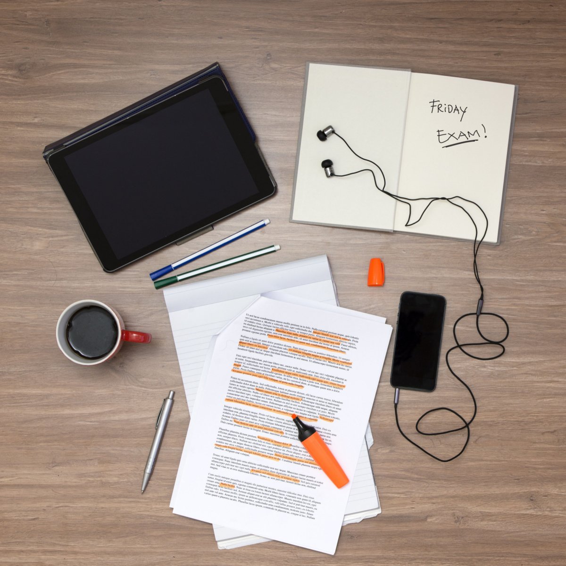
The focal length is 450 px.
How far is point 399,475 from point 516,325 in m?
0.34

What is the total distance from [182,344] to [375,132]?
0.51m

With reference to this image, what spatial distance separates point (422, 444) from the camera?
80 cm

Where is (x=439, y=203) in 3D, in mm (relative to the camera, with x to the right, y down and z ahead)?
(279, -142, 809)

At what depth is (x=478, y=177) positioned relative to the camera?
0.81 metres

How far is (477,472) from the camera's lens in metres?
0.80

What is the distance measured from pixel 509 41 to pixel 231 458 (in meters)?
0.90

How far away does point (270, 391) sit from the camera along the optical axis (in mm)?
803

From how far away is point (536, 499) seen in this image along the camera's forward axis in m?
0.80

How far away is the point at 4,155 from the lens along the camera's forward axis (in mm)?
823

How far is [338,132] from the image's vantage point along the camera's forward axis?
814mm

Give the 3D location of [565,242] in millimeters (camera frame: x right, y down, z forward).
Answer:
(508, -73, 816)

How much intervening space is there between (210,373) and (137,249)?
256 millimetres

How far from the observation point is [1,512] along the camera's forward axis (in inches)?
31.8

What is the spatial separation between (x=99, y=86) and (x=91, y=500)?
2.43 ft

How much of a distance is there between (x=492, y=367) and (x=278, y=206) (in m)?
0.48

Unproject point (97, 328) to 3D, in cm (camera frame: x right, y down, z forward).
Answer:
(-31, 8, 76)

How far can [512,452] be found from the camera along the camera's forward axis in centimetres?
80
